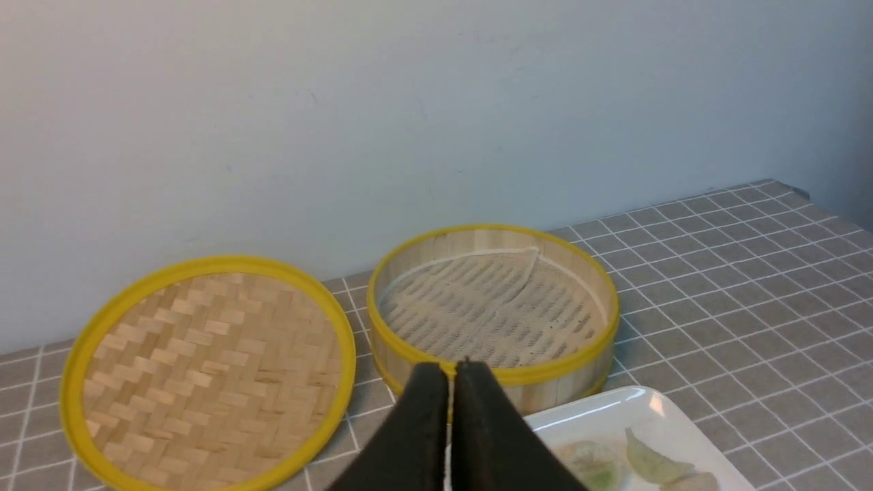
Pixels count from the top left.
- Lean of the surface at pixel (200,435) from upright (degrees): 82
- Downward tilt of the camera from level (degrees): 33
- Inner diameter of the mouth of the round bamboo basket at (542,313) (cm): 24.7
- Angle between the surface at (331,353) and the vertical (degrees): 65
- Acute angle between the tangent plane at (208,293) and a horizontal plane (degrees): 29
